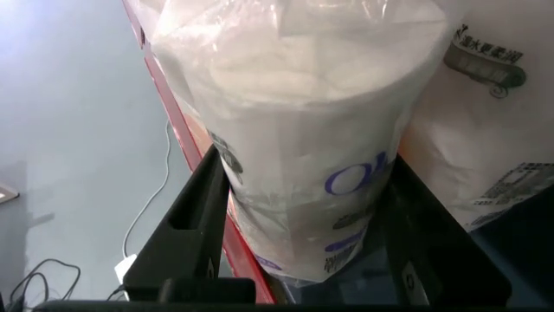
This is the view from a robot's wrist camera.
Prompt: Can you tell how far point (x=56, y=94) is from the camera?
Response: 1611 millimeters

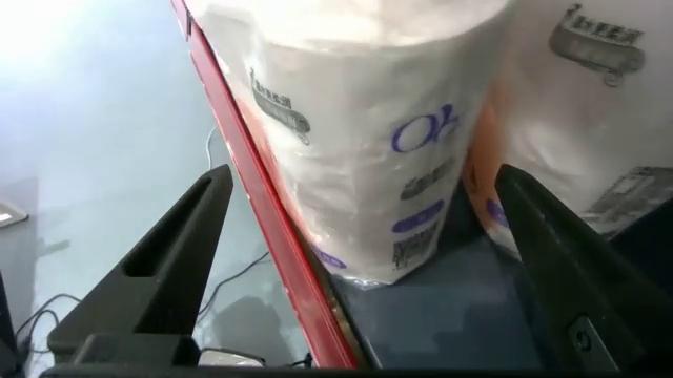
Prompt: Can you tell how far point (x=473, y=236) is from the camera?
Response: 216 millimeters

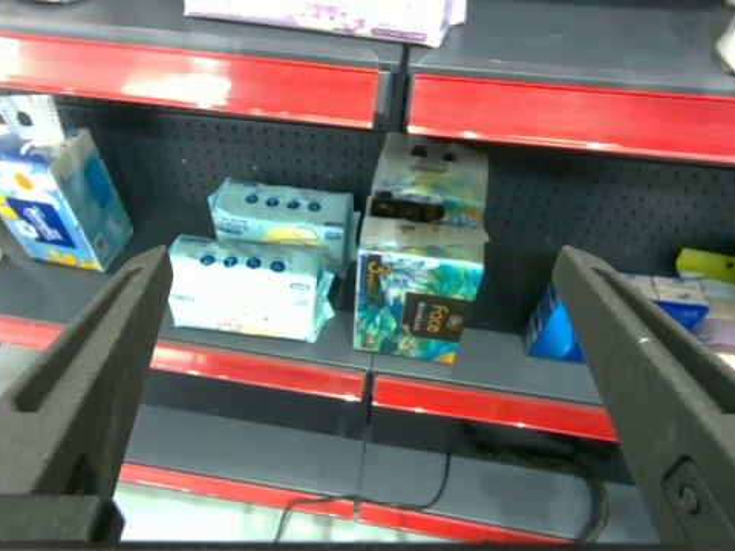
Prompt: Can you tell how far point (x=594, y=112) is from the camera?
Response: 346 millimeters

